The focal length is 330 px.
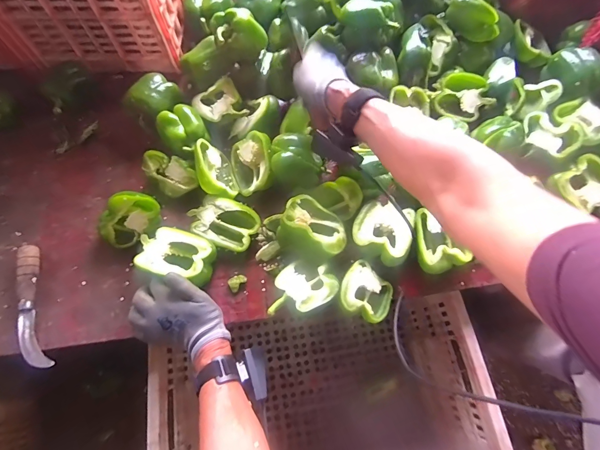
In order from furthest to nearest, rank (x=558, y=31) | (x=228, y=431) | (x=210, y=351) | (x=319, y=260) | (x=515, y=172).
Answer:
1. (x=558, y=31)
2. (x=319, y=260)
3. (x=210, y=351)
4. (x=228, y=431)
5. (x=515, y=172)

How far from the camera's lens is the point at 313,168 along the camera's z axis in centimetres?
52.0

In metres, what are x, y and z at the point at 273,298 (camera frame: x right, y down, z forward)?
(-0.043, 0.119, 0.523)

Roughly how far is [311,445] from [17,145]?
0.901 m

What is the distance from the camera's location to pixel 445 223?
0.332 meters

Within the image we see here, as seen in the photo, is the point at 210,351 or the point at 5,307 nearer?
the point at 210,351

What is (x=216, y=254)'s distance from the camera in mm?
527

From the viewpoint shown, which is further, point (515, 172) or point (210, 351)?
point (210, 351)

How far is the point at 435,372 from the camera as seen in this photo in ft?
2.300

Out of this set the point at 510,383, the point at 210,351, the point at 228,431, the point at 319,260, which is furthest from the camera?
the point at 510,383

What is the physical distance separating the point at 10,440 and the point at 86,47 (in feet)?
3.103

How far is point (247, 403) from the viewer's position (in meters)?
0.404

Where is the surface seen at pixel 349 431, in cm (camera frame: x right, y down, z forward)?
(11.9, 50.2, 79.2)

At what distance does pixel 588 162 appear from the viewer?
1.856 feet

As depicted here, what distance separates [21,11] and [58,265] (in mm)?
462

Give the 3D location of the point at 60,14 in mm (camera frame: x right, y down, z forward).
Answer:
(-429, -377, 585)

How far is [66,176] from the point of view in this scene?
0.634m

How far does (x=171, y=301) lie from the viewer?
1.484 feet

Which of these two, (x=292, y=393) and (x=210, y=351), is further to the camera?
(x=292, y=393)

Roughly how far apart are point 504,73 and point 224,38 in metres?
0.515

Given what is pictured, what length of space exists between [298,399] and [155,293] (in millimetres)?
515

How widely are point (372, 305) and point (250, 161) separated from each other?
31.4 centimetres

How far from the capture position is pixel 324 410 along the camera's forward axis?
2.644ft
